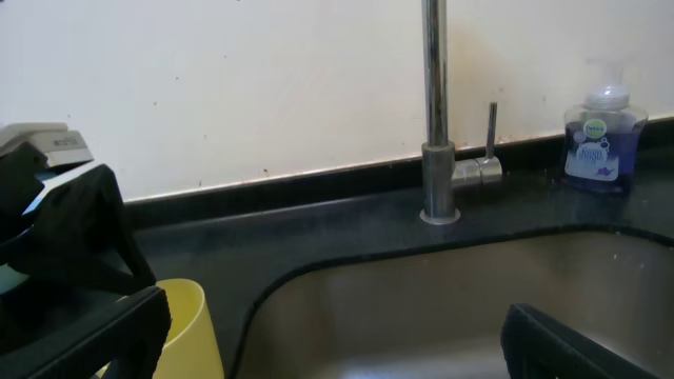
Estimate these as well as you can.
Operator: How far is the soap bottle from the end of the gripper fingers, in metres? A rough figure will do.
Robot: 0.44 meters
Operator: find the forward offset of the faucet near (448, 174) from the fingertips along the gripper's pointing direction
(Unit: metres) A rough figure will do.
Robot: 0.29 meters
Operator: How far left/right must the TCP travel to sit in line with the faucet near (448, 174), in metres? A rough figure will do.
Robot: 0.12 meters right
